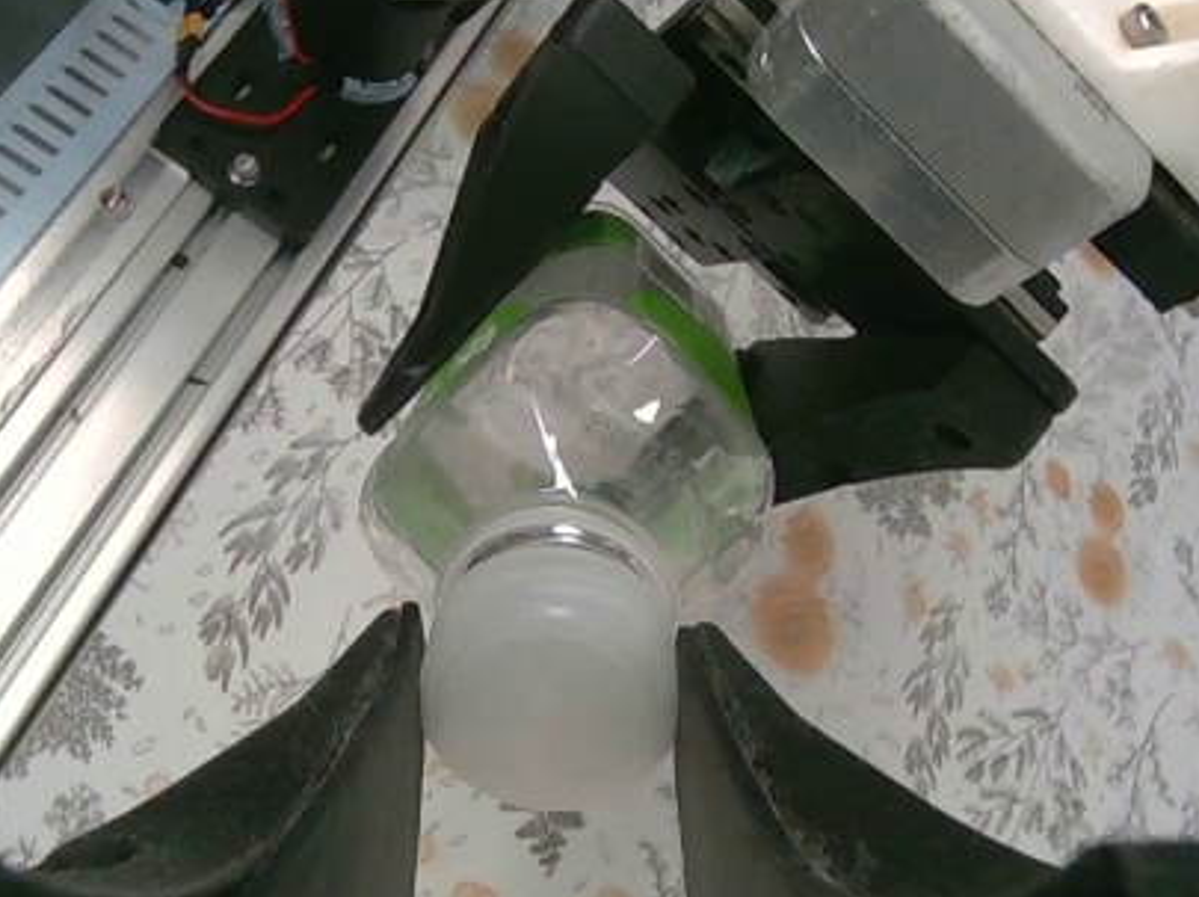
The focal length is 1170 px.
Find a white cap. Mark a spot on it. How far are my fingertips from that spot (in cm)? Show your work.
Where the fingertips would meet: pixel (554, 648), depth ≈ 14.9 cm
White cap: pixel (552, 688), depth ≈ 14.0 cm
Forward = object depth − fingertip depth = 14.0 − 14.9 = -0.9 cm
Right of the fingertips ≈ 0.0 cm
Down from the fingertips ≈ 0.4 cm
Distance = √(forward² + right² + down²) = √((-0.9)² + 0.0² + 0.4²) = 1.0 cm
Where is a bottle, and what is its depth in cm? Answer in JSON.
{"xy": [599, 353], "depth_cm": 18.3}
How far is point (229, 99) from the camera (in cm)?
46.2
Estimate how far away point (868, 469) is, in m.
0.219
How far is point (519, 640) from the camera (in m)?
0.138
